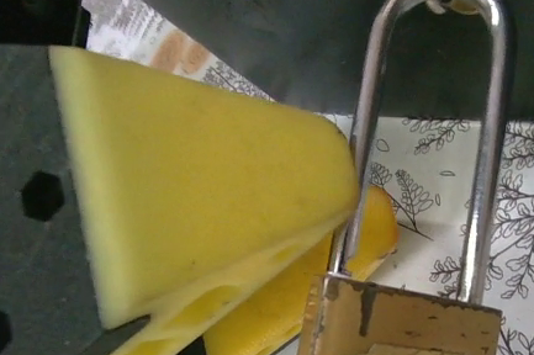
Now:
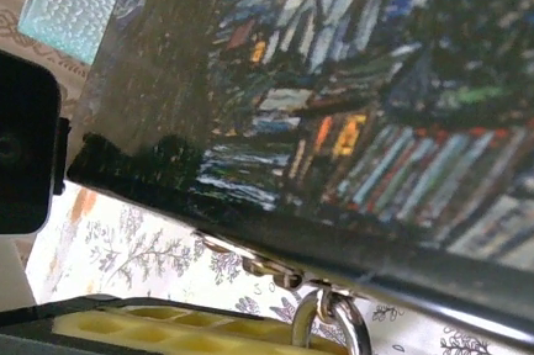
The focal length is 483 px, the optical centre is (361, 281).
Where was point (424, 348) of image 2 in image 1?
hidden
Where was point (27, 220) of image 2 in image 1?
out of view
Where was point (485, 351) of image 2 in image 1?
out of view
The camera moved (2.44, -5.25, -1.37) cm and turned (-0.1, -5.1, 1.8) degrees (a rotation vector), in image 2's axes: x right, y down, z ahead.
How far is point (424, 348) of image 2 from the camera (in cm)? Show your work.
In image 1: hidden, so can't triangulate
Depth: about 14.2 cm
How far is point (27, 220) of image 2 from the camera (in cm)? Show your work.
In image 1: out of view, so can't triangulate
Depth: about 12.2 cm
